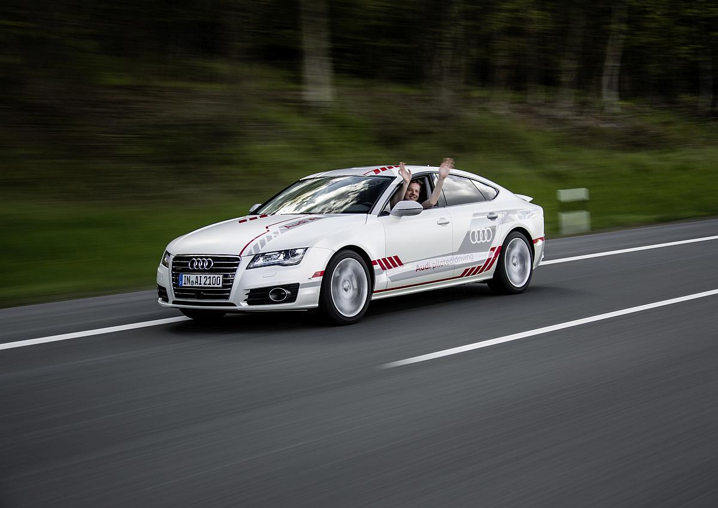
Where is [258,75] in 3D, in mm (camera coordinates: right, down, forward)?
(-3318, -5869, 29156)

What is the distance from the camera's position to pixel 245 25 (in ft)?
91.2

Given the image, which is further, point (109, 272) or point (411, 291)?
point (109, 272)

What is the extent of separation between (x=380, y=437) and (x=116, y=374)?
2455mm

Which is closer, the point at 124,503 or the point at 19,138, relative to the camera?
the point at 124,503

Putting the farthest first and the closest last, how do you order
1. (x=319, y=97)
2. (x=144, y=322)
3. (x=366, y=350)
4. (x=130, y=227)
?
(x=319, y=97) > (x=130, y=227) > (x=144, y=322) > (x=366, y=350)

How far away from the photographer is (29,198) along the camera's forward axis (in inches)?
621

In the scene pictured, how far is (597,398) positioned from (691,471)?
1.35 metres

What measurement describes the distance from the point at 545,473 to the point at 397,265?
4.55 meters

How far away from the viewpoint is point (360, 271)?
27.2ft

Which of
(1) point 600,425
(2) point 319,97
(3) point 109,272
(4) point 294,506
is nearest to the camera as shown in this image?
(4) point 294,506

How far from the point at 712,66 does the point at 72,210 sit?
158ft

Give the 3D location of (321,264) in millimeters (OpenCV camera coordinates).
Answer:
(-332, 90, 7855)

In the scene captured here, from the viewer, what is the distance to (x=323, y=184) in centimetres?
936

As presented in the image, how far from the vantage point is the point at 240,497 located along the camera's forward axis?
3.95 m

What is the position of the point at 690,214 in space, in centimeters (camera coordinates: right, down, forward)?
(839, -100, 2239)

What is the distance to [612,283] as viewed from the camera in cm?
1077

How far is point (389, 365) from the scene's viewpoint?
655 cm

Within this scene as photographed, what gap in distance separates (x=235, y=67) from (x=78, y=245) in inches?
639

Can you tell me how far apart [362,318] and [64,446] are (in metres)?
4.09

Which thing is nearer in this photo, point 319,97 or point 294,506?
point 294,506

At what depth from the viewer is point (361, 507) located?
383 cm

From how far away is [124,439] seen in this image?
483cm
